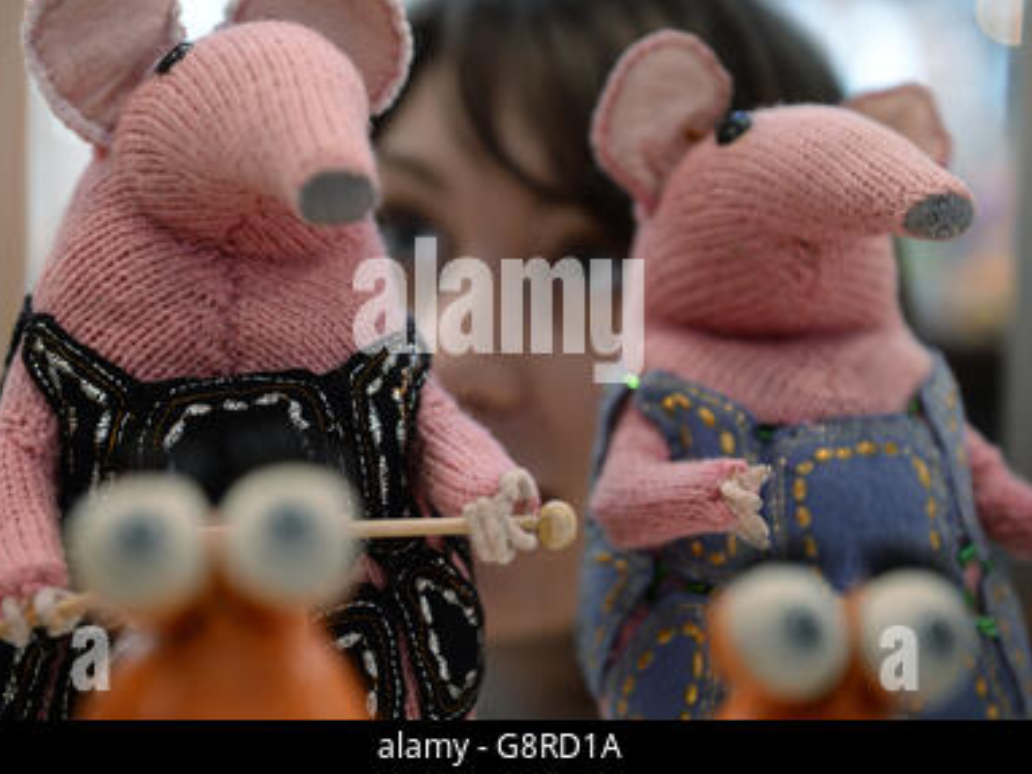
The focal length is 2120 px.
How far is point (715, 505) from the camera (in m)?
0.511
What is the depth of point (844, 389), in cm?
57.1
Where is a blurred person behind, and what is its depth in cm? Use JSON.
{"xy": [548, 209], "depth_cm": 68.3}
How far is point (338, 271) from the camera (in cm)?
51.4
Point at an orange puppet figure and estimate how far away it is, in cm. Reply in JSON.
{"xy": [222, 597], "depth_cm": 42.6}
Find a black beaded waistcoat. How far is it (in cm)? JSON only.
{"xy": [219, 457], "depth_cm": 48.3}
